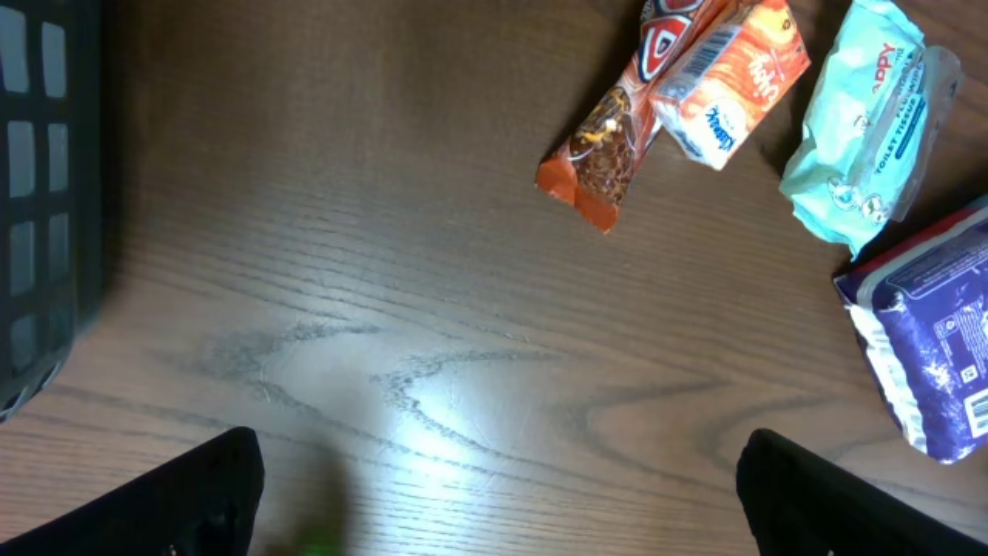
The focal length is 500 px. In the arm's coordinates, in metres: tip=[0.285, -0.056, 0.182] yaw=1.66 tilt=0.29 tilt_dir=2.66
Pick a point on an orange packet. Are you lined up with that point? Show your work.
Orange packet: at (729, 79)
Where the gripper would land: (441, 265)
Error right in the image ≈ 0.132 m
Error up in the image ≈ 0.096 m
Image right, in the arm's axes = (cos(yaw), sin(yaw)) = (cos(1.66), sin(1.66)) = (-0.089, 0.996)
Image up, in the arm's axes = (-sin(yaw), cos(yaw)) = (-0.996, -0.089)
Move = error right · image right + error up · image up = 0.132 · (-0.089, 0.996) + 0.096 · (-0.996, -0.089) = (-0.107, 0.123) m
Goal = tip + move = (0.285, -0.056) + (-0.107, 0.123) = (0.178, 0.067) m
Distance to move = √((-0.107)² + 0.123²) = 0.163 m
Lined up (within 0.02 m)? 0.163 ≥ 0.02, so no
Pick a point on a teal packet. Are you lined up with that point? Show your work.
Teal packet: at (889, 79)
Where the gripper would land: (441, 265)
Error right in the image ≈ 0.225 m
Error up in the image ≈ 0.100 m
Image right, in the arm's axes = (cos(yaw), sin(yaw)) = (cos(1.66), sin(1.66)) = (-0.089, 0.996)
Image up, in the arm's axes = (-sin(yaw), cos(yaw)) = (-0.996, -0.089)
Move = error right · image right + error up · image up = 0.225 · (-0.089, 0.996) + 0.100 · (-0.996, -0.089) = (-0.120, 0.215) m
Goal = tip + move = (0.285, -0.056) + (-0.120, 0.215) = (0.165, 0.159) m
Distance to move = √((-0.120)² + 0.215²) = 0.246 m
Lined up (within 0.02 m)? 0.246 ≥ 0.02, so no
